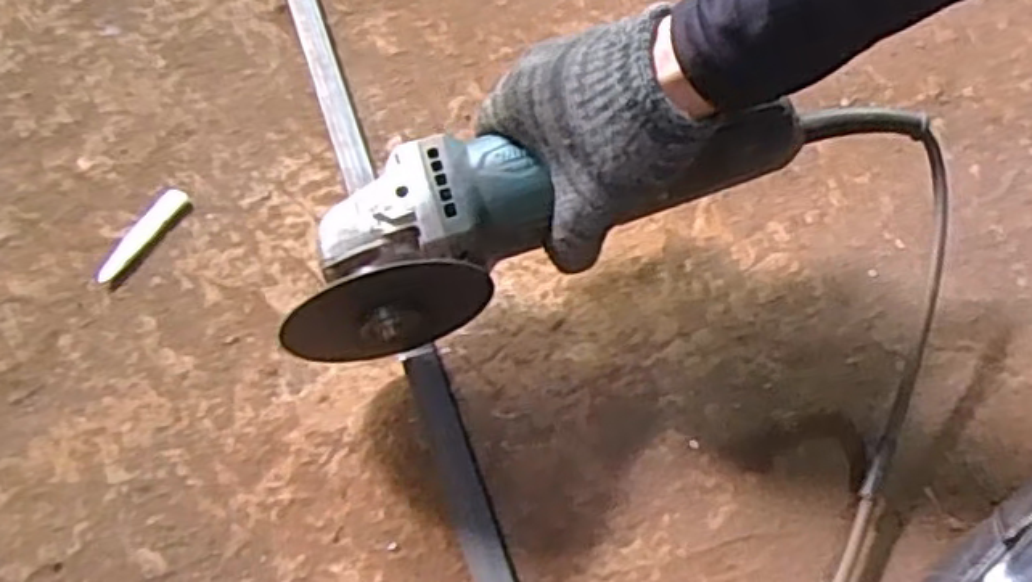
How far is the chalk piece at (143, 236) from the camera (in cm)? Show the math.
Edge pixels: (183, 190), (96, 281)
Physical size ≈ 7.4 cm
Size in pixels = √((183 - 96)² + (281 - 190)²) = 126 px
Focal length ≈ 950 px
Depth = focal length × physical size / size in pixels = 950 × 7.4 / 126 = 55.8 cm
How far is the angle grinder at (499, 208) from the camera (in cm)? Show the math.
Edge pixels: (287, 351), (787, 100)
Physical size ≈ 28.5 cm
Size in pixels = √((787 - 287)² + (351 - 100)²) = 559 px
Depth = focal length × physical size / size in pixels = 950 × 28.5 / 559 = 48.4 cm
